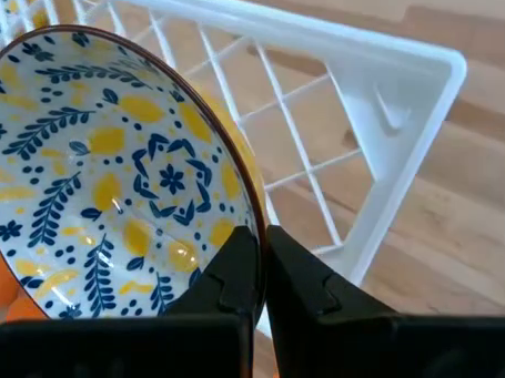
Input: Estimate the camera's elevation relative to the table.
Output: 30.8 centimetres
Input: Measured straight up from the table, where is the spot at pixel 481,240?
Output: 0.0 centimetres
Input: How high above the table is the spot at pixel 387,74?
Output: 15.2 centimetres
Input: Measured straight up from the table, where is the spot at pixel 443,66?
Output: 15.7 centimetres
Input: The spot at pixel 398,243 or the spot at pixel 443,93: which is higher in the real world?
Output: The spot at pixel 443,93
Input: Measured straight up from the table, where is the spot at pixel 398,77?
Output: 15.3 centimetres
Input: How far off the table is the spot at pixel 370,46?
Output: 15.7 centimetres
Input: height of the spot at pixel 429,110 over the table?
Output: 15.3 centimetres
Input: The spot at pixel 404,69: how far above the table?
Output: 15.5 centimetres
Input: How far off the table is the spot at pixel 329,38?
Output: 15.6 centimetres
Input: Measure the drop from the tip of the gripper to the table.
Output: 20.7 centimetres
